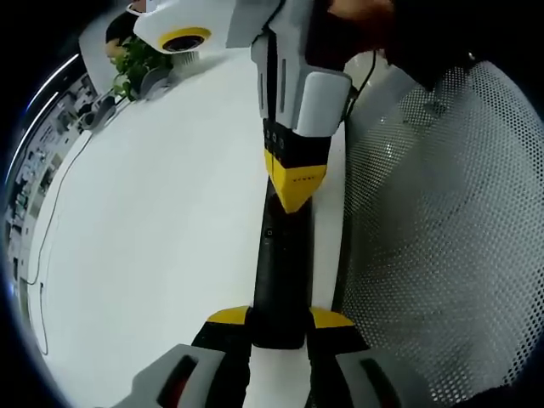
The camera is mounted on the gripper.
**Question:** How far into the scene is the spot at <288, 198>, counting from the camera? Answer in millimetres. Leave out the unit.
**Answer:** 113

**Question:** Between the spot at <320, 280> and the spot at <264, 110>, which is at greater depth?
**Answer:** spot at <320, 280>

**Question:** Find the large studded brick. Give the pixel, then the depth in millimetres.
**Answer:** Large studded brick not visible.

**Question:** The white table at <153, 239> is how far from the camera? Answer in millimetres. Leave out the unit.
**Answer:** 147

